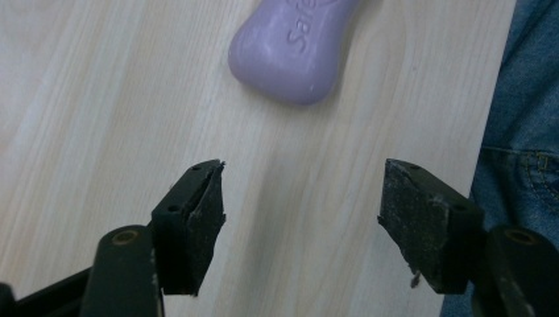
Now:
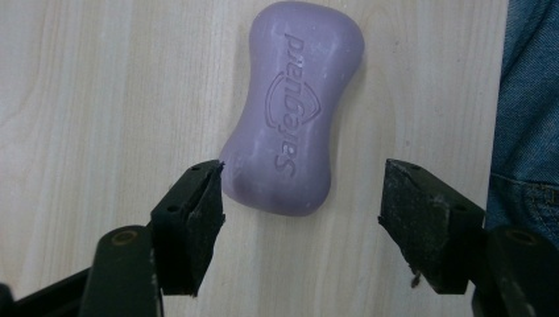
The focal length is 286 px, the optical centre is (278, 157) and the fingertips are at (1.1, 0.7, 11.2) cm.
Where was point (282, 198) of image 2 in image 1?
[289, 73]
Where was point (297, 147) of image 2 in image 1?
[311, 25]
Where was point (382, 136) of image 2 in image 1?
[391, 57]
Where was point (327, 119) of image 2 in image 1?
[343, 10]
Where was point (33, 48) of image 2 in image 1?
out of view
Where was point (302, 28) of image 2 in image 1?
out of view
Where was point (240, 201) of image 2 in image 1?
[246, 79]
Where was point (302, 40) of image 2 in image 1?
out of view
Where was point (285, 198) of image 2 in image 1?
[291, 74]
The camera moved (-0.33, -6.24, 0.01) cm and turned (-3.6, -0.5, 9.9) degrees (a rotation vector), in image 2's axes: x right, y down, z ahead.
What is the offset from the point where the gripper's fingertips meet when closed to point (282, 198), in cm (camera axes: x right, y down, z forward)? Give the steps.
In image 1: (289, 73)
Lens distortion: small
With the camera's turn undone = (289, 73) rotated by (3.6, 0.5, -9.9) degrees = (275, 52)
Shift in y = 52 − 198 = -146 px
Pixels from centre = 52 − 157 = -105 px
Depth = (focal length × move down − pixels from centre × move ahead) / shift = (286 × (-6.24) − (-105) × 0.01) / (-146) = (-1784.64 − (-1.05)) / (-146) = -1783.59 / (-146) = 12.2 cm
Right of the camera = (x − centre x) × depth / focal length = (282 − 278) × 12.2 / 286 = 0.2 cm
Down from the camera = (y − centre y) × depth / focal length = (198 − 157) × 12.2 / 286 = 1.7 cm
From the fingertips = (right, down, depth) − fingertips = (0.2, 1.7, 12.2) − (1.1, 0.7, 11.2) = (-0.9, 1.0, 1.0) cm
If I closed now, would that point be between the fingertips? maybe
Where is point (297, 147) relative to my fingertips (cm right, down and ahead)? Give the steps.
In image 1: (311, 25)
Lens distortion: small
With the camera's turn undone = (311, 25) rotated by (3.6, 0.5, -9.9) degrees = (289, -2)
Shift in y = -2 − 147 = -149 px
Pixels from centre = -2 − 157 = -159 px
Depth = (focal length × move down − pixels from centre × move ahead) / shift = (286 × (-6.24) − (-159) × 0.01) / (-149) = (-1784.64 − (-1.59)) / (-149) = -1783.05 / (-149) = 12.0 cm
Right of the camera = (x − centre x) × depth / focal length = (297 − 278) × 12.0 / 286 = 0.8 cm
Down from the camera = (y − centre y) × depth / focal length = (147 − 157) × 12.0 / 286 = -0.4 cm
From the fingertips = (right, down, depth) − fingertips = (0.8, -0.4, 12.0) − (1.1, 0.7, 11.2) = (-0.3, -1.1, 0.8) cm
If I closed now, would that point be between the fingertips? maybe
